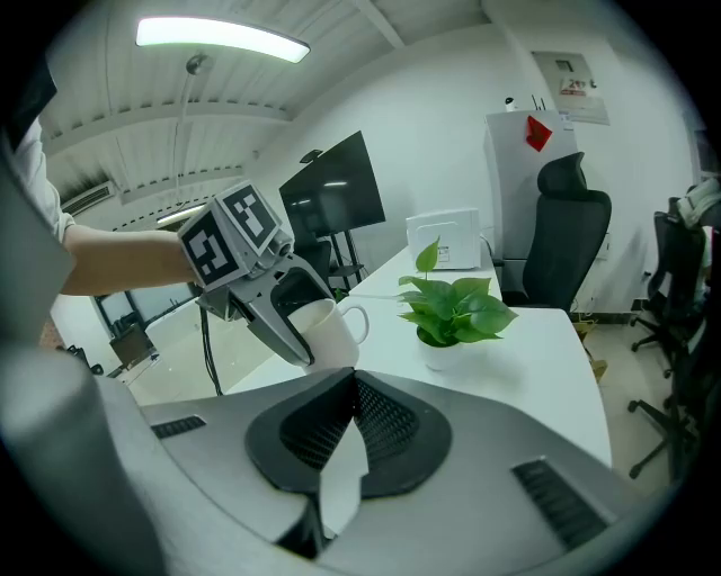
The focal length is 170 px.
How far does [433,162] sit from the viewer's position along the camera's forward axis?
113.6cm

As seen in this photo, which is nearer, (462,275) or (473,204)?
(462,275)

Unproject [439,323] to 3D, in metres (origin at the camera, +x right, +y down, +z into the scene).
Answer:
(0.136, 0.064, 0.260)

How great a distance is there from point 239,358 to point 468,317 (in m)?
2.359

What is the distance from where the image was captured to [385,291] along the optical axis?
682mm

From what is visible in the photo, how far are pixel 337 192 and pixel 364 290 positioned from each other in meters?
0.935

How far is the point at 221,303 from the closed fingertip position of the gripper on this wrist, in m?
0.133

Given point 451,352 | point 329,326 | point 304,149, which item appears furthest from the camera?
point 304,149

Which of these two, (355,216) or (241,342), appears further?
(241,342)

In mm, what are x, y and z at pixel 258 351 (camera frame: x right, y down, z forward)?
(-1182, 797, 1781)

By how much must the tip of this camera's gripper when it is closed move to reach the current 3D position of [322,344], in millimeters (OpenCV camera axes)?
(-31, 12, 70)

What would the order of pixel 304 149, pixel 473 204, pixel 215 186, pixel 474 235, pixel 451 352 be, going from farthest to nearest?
pixel 215 186, pixel 304 149, pixel 473 204, pixel 474 235, pixel 451 352

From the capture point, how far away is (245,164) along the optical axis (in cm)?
248.6

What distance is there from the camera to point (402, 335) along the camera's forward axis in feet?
1.412

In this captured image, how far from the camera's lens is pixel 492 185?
856 mm

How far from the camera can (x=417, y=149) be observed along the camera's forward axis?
114.7 cm

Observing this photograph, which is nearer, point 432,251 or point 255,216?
point 255,216

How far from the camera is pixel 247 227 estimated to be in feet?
0.404

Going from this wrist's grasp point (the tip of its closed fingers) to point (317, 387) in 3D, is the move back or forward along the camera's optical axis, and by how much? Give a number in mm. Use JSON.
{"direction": "back", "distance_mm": 25}

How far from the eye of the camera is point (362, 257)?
1.933 meters

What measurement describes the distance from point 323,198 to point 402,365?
1.414 metres

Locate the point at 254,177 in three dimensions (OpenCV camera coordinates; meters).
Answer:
(-1.865, -1.947, 2.470)

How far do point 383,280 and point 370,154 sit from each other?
1.358 m

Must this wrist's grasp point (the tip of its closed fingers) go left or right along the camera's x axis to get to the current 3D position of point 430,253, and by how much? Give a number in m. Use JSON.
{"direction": "right", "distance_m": 0.148}

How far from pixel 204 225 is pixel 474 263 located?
0.779 metres

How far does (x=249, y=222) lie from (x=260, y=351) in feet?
7.011

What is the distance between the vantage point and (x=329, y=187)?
49.83 inches
